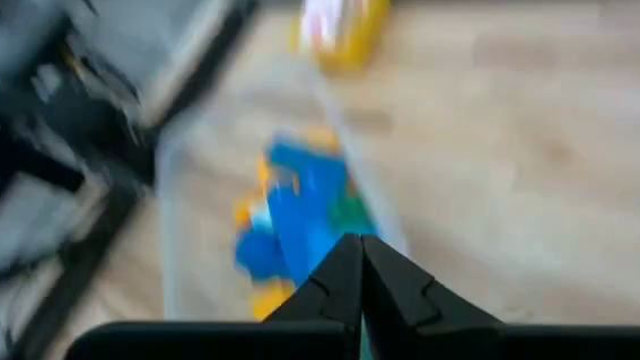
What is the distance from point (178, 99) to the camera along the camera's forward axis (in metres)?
0.666

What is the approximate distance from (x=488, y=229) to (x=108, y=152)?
0.548m

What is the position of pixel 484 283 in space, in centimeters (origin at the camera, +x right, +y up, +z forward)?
(14.5, -9.1, 31.8)

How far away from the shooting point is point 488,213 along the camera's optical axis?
13.49 inches

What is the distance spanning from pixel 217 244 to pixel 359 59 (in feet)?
1.035

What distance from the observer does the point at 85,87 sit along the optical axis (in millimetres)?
539

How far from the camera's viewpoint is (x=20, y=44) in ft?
2.626

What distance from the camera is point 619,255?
0.282 meters

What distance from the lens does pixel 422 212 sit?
1.225 ft

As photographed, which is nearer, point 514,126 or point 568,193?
point 568,193

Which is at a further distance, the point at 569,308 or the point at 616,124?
the point at 616,124

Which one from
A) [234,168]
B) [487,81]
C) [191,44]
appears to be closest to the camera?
[487,81]

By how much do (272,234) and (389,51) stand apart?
30.1 cm

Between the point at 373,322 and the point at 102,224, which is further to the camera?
the point at 102,224

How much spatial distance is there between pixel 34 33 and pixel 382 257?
102.9cm

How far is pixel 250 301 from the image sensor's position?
42.3 cm

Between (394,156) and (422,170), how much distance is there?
0.130 feet

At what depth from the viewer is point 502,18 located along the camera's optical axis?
42.8cm

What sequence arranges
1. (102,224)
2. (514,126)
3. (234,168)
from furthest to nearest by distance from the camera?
(102,224)
(234,168)
(514,126)

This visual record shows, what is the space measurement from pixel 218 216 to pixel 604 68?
47.1cm

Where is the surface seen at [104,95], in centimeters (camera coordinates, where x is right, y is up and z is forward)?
(-32.0, 12.6, 55.0)

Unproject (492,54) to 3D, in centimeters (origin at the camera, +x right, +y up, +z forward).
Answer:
(19.7, 14.2, 41.4)

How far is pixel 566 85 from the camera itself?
1.179 ft
